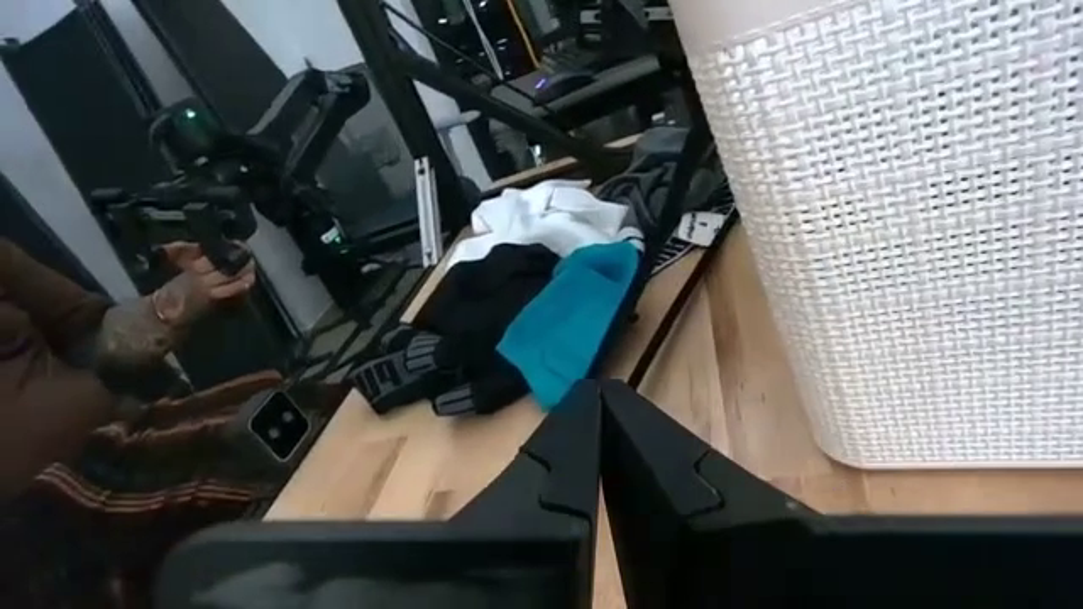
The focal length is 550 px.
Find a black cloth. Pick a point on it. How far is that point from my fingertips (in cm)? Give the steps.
Where the fingertips would meet: at (603, 399), depth ≈ 10.9 cm
Black cloth: at (452, 371), depth ≈ 39.5 cm
Ahead = object depth − fingertip depth = 39.5 − 10.9 = 28.6 cm
Right of the fingertips ≈ -8.0 cm
Down from the fingertips ≈ 2.8 cm
Total distance = √(ahead² + right² + down²) = √(28.6² + (-8.0)² + 2.8²) = 29.8 cm
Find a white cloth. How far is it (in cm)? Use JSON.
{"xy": [550, 213], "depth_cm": 54.8}
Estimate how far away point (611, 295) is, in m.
0.39
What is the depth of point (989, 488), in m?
0.22
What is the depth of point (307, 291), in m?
2.75
